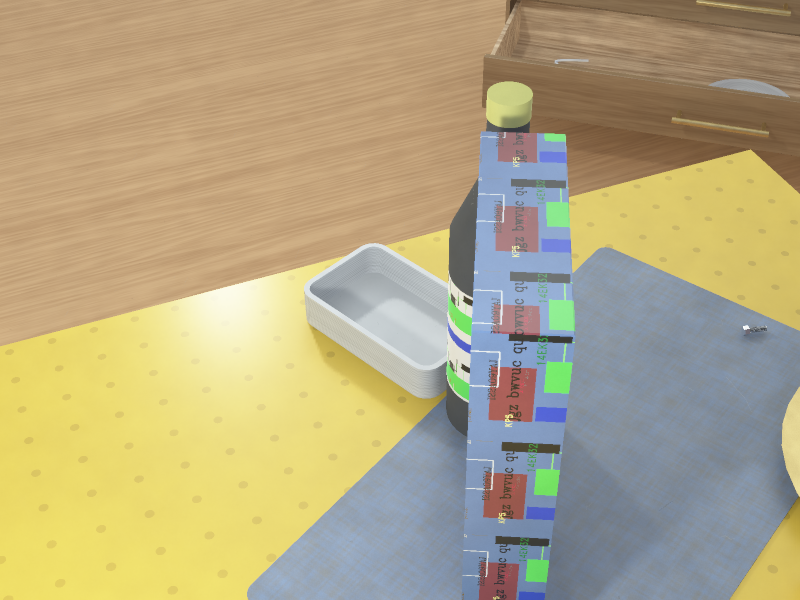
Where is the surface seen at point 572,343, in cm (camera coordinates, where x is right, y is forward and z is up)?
(8.9, 60.7, -2.2)

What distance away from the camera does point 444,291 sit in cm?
103.9

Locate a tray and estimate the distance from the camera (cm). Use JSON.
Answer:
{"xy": [385, 316], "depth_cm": 105.3}

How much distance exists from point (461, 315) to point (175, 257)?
1322 millimetres

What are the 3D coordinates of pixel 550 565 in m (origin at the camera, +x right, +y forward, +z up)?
(0.109, 0.855, -0.193)

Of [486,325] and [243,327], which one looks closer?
[486,325]

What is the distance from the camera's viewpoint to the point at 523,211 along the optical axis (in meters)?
0.68

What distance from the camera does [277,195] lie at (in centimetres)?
224.5

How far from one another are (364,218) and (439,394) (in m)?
1.23

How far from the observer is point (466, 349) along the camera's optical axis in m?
0.89

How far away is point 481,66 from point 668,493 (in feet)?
5.94

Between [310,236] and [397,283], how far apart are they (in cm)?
108.0

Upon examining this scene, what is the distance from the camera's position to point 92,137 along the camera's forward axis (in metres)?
2.40

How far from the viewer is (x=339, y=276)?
1067 mm

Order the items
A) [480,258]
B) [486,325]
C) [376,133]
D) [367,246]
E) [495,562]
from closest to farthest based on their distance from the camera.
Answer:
[486,325] → [480,258] → [495,562] → [367,246] → [376,133]

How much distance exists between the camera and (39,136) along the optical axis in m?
2.41

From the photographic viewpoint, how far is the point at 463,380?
2.987ft

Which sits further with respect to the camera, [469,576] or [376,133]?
[376,133]
